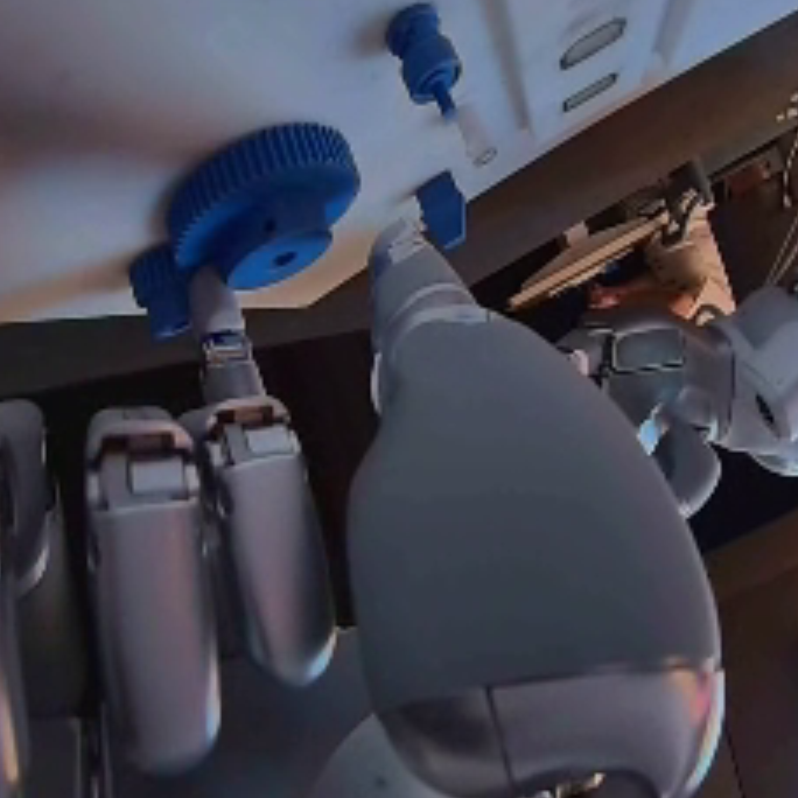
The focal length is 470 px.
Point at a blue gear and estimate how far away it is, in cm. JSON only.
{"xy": [264, 208], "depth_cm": 12.3}
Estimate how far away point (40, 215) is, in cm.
9.8
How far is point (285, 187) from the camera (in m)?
0.121
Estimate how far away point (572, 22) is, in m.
0.108
